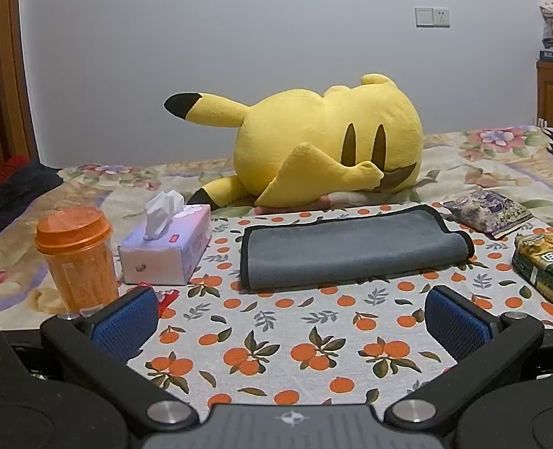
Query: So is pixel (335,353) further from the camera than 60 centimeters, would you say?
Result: No
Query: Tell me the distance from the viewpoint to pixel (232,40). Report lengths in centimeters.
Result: 169.0 centimeters
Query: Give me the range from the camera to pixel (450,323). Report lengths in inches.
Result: 4.8 inches
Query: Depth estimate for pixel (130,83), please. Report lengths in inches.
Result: 68.9 inches
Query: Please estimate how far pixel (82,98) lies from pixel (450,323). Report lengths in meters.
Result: 2.019 meters
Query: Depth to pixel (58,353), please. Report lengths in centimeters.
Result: 8.2 centimeters
